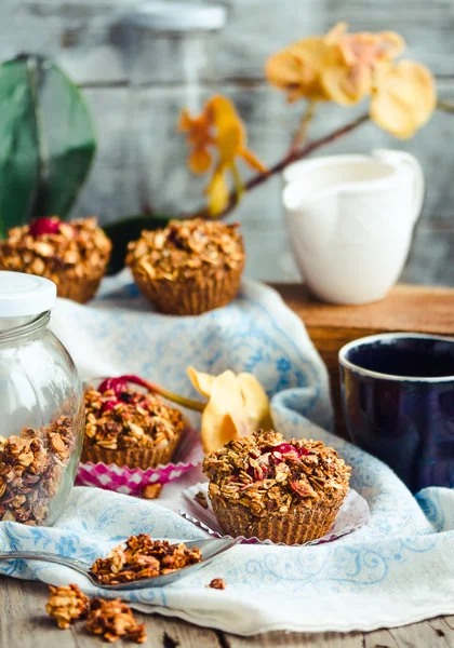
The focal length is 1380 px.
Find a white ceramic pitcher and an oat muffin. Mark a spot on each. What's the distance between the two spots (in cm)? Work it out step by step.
White ceramic pitcher: at (352, 221), depth ~ 79.3 cm
Oat muffin: at (276, 487), depth ~ 63.2 cm
Gap in the image plane ~ 14.3 cm
Depth gap = 79.3 - 63.2 = 16.1 cm
Distance = sqrt(gap in the image plane**2 + depth gap**2) = sqrt(14.3**2 + 16.1**2) = 21.5 cm
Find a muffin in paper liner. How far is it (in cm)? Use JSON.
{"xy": [334, 531], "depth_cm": 66.1}
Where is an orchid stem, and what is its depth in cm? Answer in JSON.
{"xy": [284, 162], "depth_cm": 95.5}
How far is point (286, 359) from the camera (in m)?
0.78
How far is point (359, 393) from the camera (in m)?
0.70
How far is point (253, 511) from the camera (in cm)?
62.7
